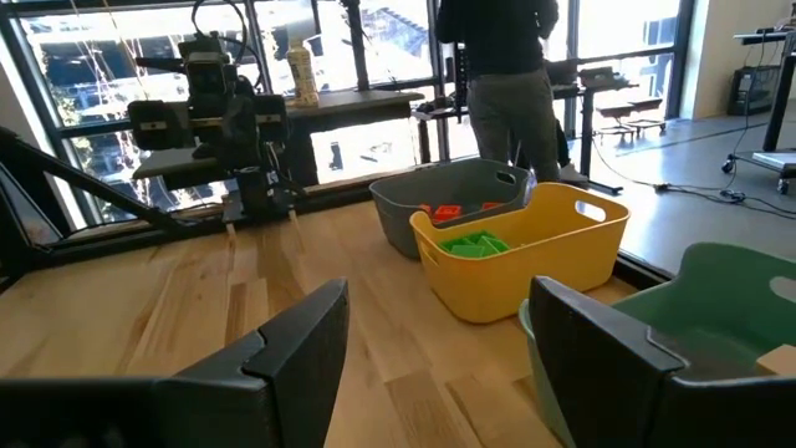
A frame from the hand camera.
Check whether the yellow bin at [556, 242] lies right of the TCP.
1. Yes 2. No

1

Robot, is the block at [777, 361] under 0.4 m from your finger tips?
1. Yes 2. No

1

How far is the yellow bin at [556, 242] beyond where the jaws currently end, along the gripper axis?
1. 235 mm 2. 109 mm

1

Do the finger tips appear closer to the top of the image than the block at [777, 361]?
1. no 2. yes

2

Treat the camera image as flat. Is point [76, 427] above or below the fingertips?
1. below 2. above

1

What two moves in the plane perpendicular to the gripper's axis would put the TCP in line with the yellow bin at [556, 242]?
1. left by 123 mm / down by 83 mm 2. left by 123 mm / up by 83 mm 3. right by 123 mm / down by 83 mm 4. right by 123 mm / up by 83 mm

3

